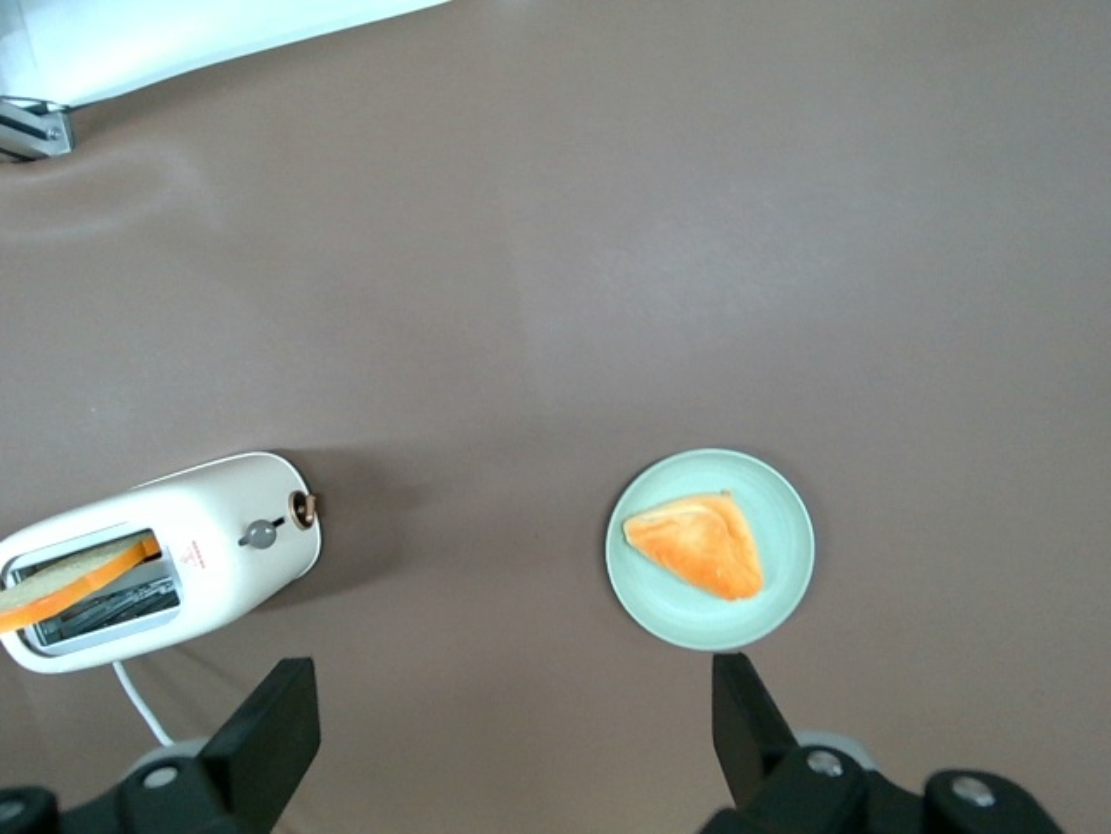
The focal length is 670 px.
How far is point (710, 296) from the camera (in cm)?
64.1
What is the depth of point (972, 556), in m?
0.655
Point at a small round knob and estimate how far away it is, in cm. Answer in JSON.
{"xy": [308, 508], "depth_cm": 64.5}
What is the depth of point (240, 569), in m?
0.540
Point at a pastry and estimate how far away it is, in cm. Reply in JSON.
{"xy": [698, 544], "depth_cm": 62.0}
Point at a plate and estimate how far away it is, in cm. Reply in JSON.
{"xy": [790, 523], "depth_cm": 65.0}
